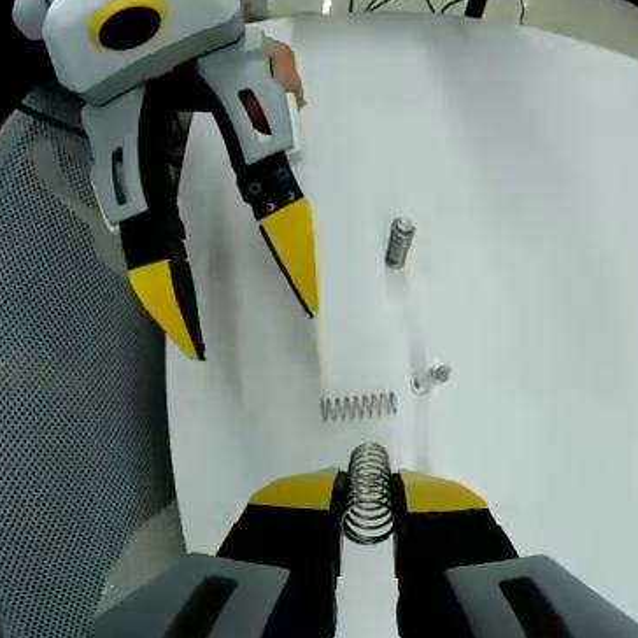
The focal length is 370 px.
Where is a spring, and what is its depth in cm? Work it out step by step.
Position in the image: (349, 409)
Edge pixels: (321, 411), (396, 403)
Span in the image = √((396 - 321)² + (411 - 403)²) = 75 px
Physical span ≈ 5.3 cm
Depth = focal length · physical span / span in the image = 370 · 5.3 / 75 = 26.1 cm
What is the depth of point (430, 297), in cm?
28.1
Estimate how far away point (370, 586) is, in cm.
21.5
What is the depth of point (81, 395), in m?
0.20
